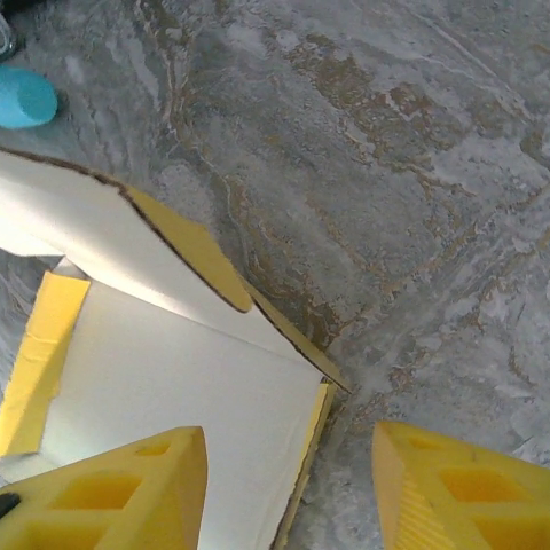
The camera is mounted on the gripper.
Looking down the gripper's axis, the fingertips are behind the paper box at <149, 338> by 180 mm.
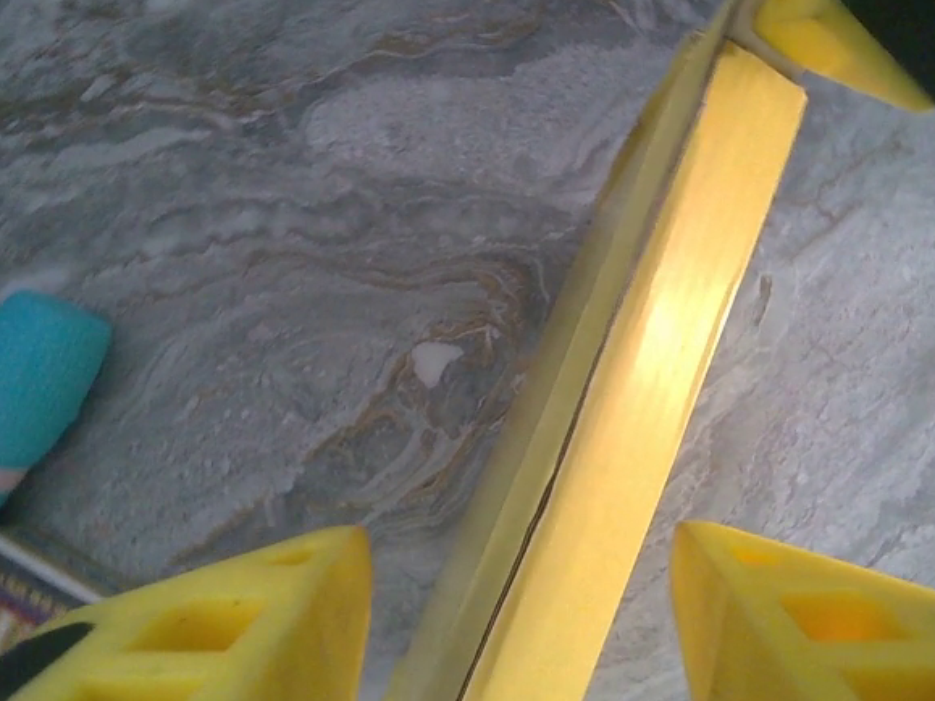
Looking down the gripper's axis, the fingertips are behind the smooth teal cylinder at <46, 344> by 134 mm.
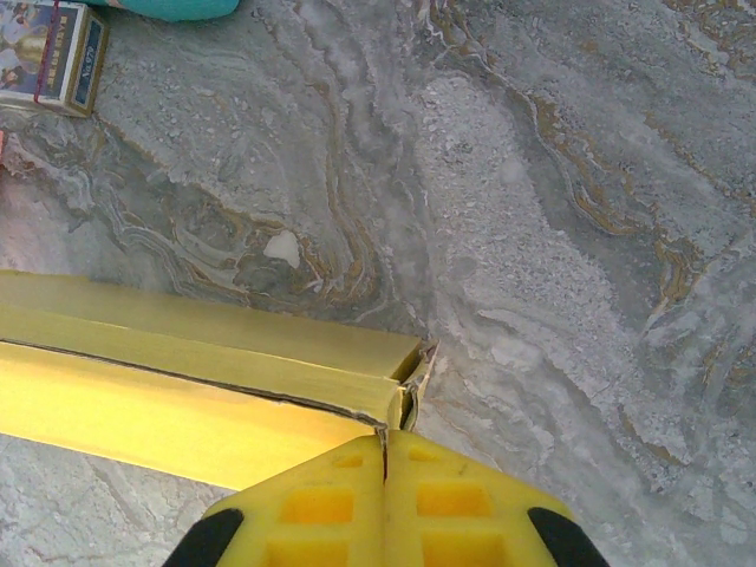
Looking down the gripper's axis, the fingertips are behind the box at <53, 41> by 227 mm.
